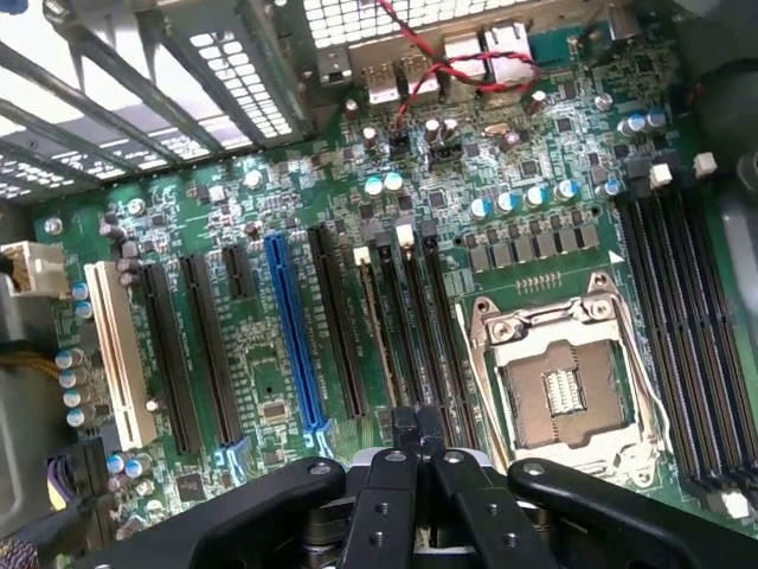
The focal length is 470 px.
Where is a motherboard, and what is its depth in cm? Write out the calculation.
Pixel: (462, 260)
Edges: (69, 388), (731, 269)
Apparent size = sqrt((731 - 69)^2 + (388 - 269)^2) = 673 px
Real size ≈ 31.5 cm
Distance = focal length * real size / apparent size = 470 * 31.5 / 673 = 22.0 cm
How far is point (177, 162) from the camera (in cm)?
21.7
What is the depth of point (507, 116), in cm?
22.0
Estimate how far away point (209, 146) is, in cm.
20.7
